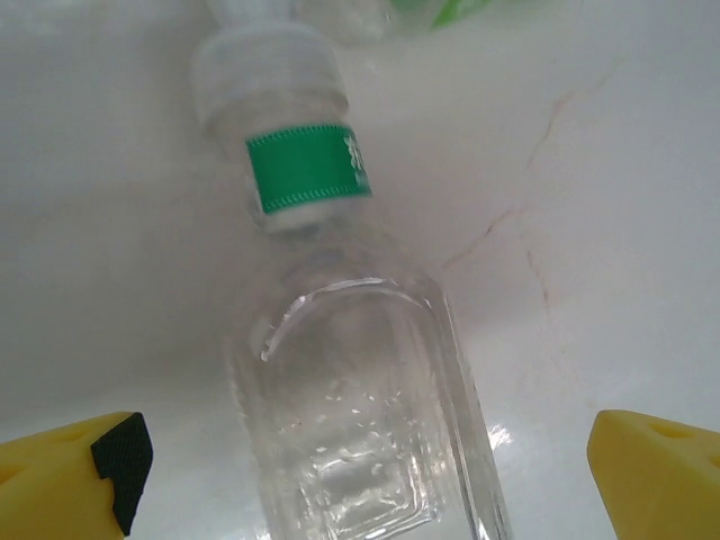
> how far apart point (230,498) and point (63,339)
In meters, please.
About 0.071 m, straight-line.
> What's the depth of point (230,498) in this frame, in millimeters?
Point (230,498) sits about 140 mm away.
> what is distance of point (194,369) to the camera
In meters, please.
Somewhere near 0.140 m.
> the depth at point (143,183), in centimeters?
Close to 14.0 cm.
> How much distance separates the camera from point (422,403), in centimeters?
15.5 cm, roughly.
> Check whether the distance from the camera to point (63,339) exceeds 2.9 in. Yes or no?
yes
